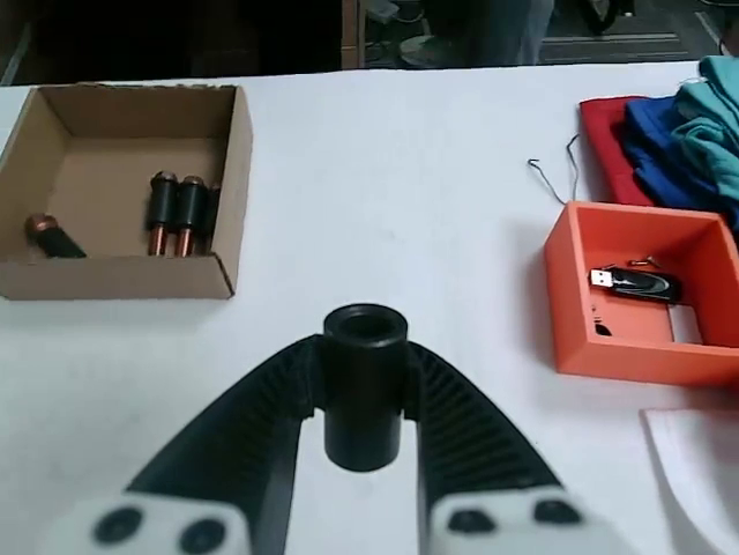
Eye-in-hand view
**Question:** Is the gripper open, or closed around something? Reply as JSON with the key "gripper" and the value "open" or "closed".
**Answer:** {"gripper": "closed"}

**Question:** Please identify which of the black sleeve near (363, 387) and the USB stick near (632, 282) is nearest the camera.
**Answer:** black sleeve

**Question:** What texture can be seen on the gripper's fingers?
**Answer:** The black fingers have a row of ridges along them.

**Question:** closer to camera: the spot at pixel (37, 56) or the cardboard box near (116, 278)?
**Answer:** cardboard box near (116, 278)

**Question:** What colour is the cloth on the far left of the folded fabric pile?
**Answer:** Red

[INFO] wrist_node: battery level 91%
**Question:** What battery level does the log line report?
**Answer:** 91%

